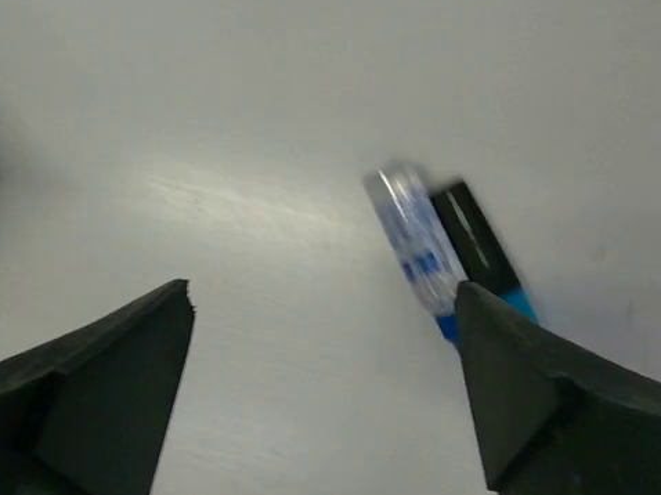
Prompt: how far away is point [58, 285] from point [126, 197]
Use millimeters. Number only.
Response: 80

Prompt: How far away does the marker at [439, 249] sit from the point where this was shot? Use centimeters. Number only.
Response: 30.8

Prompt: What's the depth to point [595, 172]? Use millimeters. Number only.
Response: 311

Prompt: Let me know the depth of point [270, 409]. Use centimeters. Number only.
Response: 35.3

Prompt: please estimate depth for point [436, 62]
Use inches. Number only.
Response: 12.9

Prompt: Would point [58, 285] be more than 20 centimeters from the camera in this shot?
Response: yes

